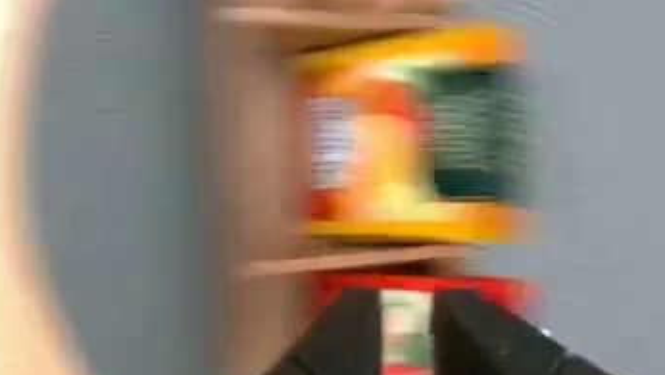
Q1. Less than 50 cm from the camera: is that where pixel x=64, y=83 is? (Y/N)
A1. Y

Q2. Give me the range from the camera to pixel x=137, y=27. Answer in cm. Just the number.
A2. 22.8

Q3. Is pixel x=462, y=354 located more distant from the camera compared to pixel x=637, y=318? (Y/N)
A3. N

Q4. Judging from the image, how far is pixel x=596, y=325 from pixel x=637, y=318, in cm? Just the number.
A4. 2.4

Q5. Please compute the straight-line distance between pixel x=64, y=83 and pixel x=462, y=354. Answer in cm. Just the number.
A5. 18.6

